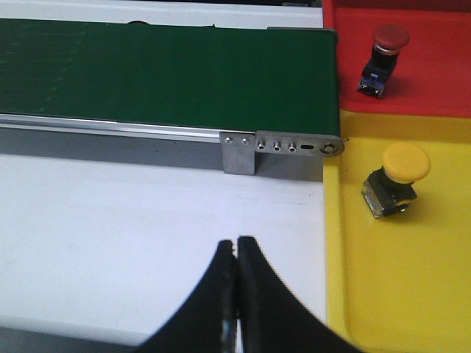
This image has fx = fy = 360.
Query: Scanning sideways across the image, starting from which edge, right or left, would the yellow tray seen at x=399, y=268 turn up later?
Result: Left
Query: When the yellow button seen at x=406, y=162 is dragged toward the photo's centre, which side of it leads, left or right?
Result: Left
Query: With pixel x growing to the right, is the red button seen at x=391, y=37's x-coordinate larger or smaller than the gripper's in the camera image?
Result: Larger
